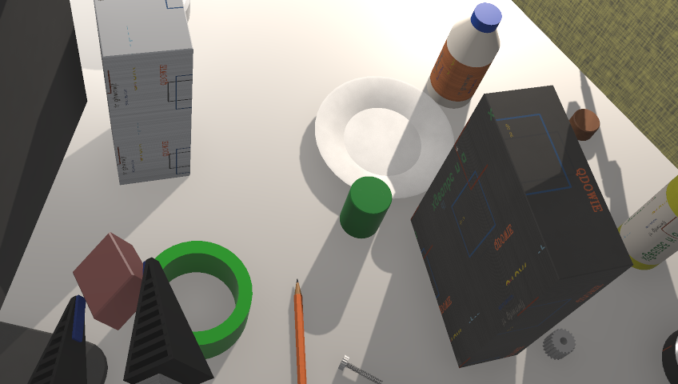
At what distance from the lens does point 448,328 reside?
2.601 feet

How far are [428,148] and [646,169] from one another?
0.271 m

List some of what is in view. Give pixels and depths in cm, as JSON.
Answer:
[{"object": "gear", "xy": [559, 344], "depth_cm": 79.1}]

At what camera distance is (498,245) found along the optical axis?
66.2 centimetres

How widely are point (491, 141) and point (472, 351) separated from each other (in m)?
0.215

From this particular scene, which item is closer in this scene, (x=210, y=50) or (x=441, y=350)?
(x=441, y=350)

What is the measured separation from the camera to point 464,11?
1008 millimetres

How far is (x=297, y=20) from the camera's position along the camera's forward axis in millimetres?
954

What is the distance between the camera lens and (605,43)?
1.245 meters

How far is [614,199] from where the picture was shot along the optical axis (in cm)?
91.3

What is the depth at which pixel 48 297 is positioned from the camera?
0.745 meters

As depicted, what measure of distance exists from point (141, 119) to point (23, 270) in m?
0.188

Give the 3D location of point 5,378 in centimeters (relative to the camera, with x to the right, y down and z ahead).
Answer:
(-29.2, 16.4, 69.5)

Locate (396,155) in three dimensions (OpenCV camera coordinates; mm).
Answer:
(65, -41, 883)

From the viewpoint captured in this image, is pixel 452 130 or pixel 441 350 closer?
pixel 441 350

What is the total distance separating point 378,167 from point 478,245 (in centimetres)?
20.4

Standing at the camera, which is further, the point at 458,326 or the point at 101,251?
the point at 458,326

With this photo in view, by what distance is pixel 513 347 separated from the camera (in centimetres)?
76.1
